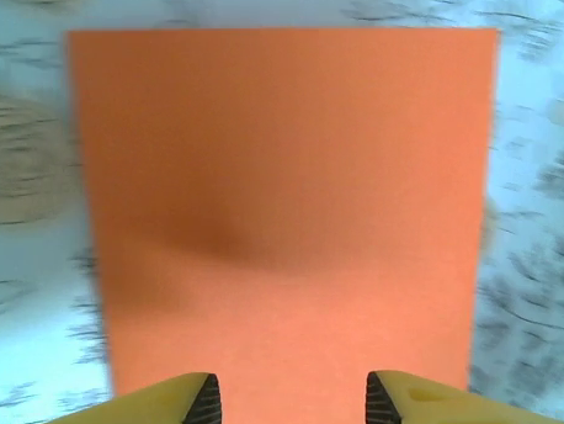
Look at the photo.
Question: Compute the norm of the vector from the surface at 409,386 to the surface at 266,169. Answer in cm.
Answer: About 6.2 cm.

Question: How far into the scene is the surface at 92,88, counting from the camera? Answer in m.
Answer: About 0.102 m.

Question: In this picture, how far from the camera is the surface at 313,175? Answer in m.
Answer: About 0.126 m.

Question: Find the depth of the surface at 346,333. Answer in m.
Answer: About 0.143 m.

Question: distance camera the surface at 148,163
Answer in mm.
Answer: About 110 mm.

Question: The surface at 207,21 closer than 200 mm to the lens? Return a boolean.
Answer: True

